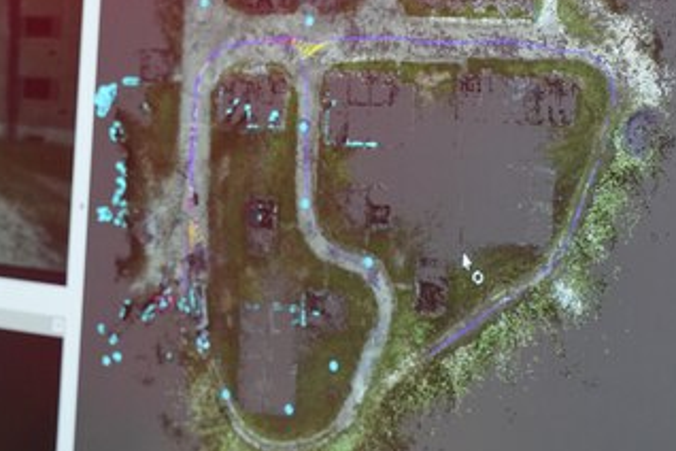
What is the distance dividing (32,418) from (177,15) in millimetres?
182

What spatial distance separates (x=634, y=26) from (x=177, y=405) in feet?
0.75

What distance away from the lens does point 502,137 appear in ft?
1.81

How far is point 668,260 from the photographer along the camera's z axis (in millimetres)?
531

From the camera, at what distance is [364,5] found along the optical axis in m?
0.57

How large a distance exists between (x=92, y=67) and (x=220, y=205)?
0.27 ft

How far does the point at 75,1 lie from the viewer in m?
0.61

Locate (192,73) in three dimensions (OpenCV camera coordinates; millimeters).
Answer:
(-59, -61, 594)

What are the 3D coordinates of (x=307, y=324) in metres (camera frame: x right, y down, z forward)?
(-0.01, 0.04, 0.58)

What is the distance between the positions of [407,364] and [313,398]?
0.04 m

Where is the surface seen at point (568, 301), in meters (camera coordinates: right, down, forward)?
(0.08, 0.03, 0.54)

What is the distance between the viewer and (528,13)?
0.55m

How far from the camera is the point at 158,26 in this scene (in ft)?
1.96

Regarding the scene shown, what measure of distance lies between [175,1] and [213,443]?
18 centimetres

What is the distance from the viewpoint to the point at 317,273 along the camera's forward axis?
57cm

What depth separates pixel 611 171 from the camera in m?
0.54

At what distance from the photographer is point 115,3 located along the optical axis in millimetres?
604

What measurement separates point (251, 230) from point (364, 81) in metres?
0.07
